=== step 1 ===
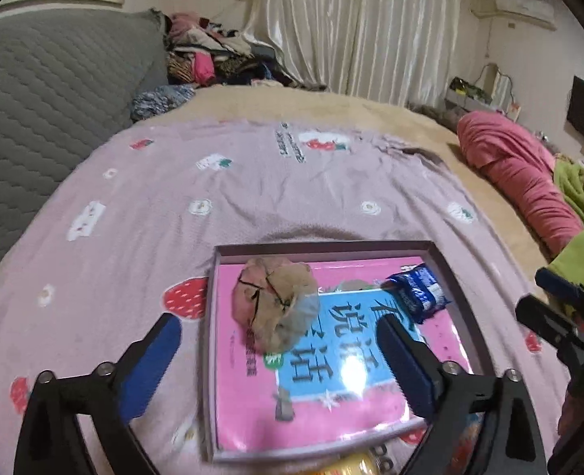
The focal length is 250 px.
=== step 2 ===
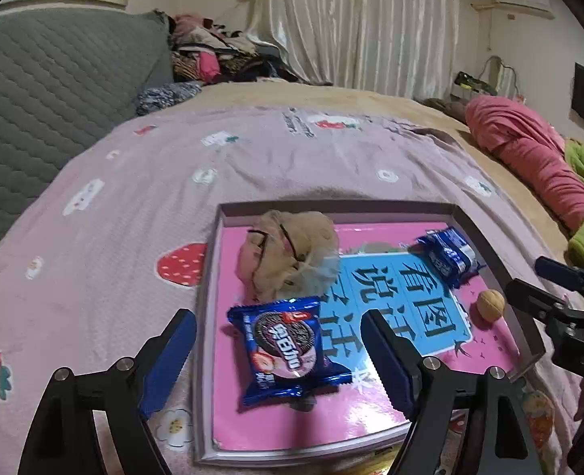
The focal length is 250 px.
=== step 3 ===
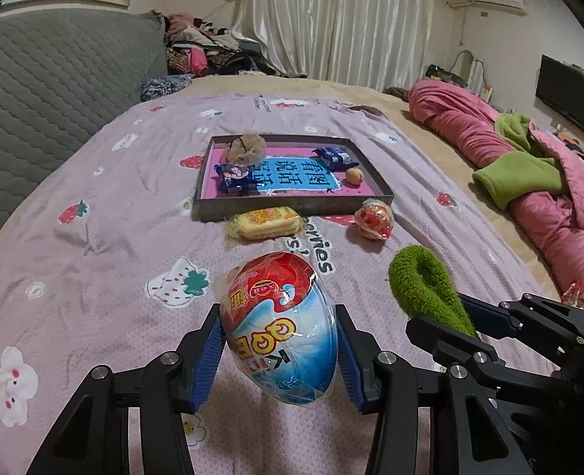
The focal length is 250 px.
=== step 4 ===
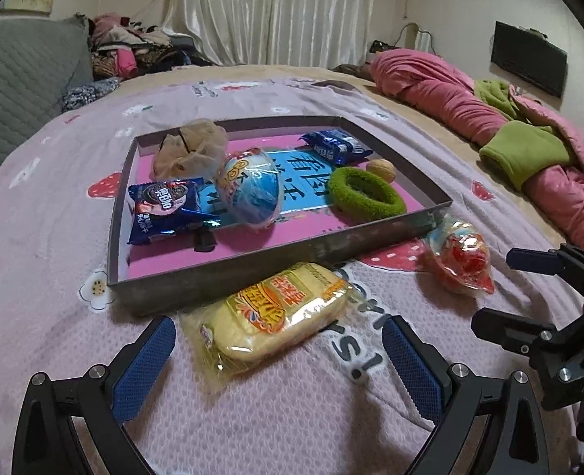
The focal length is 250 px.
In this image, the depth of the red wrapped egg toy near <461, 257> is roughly 14 cm.
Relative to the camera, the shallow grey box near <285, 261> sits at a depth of 15 cm.
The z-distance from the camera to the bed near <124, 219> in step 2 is 26 cm.
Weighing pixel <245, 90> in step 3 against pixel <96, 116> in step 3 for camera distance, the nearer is pixel <96, 116> in step 3.
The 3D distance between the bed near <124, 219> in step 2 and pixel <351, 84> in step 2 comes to 253 cm.
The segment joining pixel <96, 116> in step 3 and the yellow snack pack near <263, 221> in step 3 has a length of 85 cm.
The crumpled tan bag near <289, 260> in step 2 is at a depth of 19 cm.
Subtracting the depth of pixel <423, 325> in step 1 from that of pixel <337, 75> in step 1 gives 180 cm.
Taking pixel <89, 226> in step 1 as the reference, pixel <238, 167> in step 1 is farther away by 15 cm.
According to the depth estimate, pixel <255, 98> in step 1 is 99 cm from the camera.
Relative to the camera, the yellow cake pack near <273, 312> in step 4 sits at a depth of 12 cm.
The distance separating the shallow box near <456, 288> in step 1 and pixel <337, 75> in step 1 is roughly 245 cm.
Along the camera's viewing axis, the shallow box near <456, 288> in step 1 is 27 cm out.
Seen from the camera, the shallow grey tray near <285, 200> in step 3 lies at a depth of 34 cm.
